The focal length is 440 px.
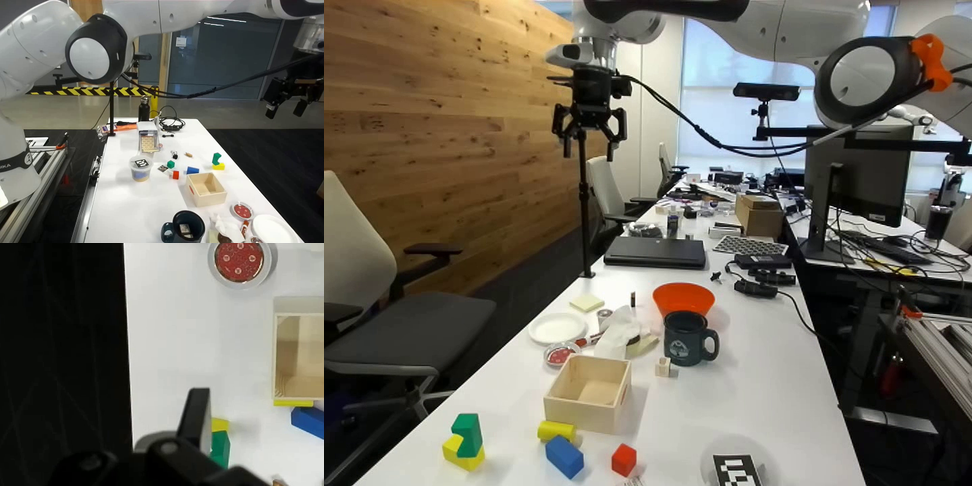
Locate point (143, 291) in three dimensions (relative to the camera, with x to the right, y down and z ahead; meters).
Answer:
(-0.025, -0.102, 0.625)

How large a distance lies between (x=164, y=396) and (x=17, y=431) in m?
1.208

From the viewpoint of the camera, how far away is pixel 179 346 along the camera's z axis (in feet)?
2.159

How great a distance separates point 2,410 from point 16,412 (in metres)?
0.048

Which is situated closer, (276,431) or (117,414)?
(276,431)

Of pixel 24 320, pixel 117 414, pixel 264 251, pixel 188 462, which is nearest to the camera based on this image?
pixel 188 462

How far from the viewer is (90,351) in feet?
5.079

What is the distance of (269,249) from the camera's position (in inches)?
22.01

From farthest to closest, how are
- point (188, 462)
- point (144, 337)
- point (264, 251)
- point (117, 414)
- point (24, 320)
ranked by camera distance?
point (117, 414)
point (24, 320)
point (144, 337)
point (264, 251)
point (188, 462)

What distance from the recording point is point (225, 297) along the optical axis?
0.606m

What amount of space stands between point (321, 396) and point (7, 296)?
3.900ft

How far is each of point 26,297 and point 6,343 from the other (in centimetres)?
19.3

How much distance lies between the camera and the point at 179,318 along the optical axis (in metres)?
0.635

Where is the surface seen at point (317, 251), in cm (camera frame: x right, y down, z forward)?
(20.1, -14.8, 54.4)

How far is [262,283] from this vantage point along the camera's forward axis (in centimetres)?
58.5

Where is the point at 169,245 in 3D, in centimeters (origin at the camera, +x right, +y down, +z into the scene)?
(1.1, -15.9, 58.6)

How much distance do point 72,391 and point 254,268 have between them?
1173 mm

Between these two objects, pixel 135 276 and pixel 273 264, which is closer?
pixel 273 264

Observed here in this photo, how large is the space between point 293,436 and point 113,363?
942 millimetres

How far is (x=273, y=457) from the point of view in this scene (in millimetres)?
726

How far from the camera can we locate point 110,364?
5.101 ft

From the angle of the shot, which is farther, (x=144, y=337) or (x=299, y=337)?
(x=144, y=337)

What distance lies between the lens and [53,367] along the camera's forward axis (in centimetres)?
160.9
